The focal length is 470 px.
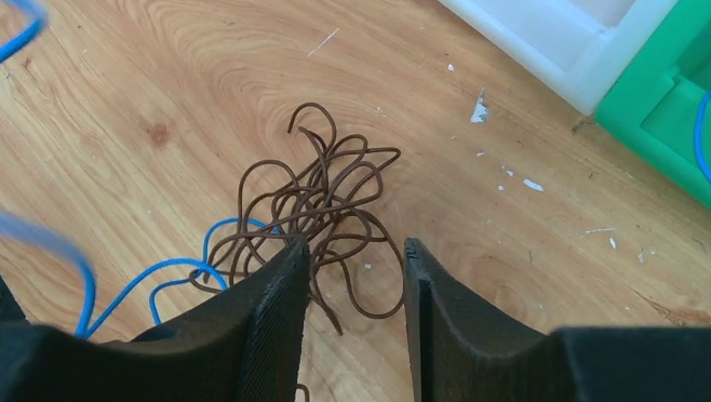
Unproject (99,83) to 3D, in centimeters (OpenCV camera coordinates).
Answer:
(-15.6, -7.2, 28.7)

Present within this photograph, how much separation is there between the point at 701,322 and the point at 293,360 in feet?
0.482

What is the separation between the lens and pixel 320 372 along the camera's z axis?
19.7 cm

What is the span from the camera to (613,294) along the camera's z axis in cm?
17.3

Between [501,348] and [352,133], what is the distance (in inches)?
6.71

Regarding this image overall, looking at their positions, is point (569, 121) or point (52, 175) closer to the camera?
point (569, 121)

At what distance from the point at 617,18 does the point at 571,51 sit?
0.189 feet

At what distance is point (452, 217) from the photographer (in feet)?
0.656

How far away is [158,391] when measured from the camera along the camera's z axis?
51 millimetres

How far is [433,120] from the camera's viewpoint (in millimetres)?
216

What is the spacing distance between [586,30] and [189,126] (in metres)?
0.199

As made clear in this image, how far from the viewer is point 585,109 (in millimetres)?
169

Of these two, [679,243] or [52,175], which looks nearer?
[679,243]

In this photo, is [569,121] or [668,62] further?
[569,121]

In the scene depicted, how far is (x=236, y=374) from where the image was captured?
7.4 cm

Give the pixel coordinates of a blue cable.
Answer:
(180, 260)

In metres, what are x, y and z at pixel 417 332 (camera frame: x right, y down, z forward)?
(0.014, 0.030, 0.107)

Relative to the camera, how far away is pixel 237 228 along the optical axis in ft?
0.753
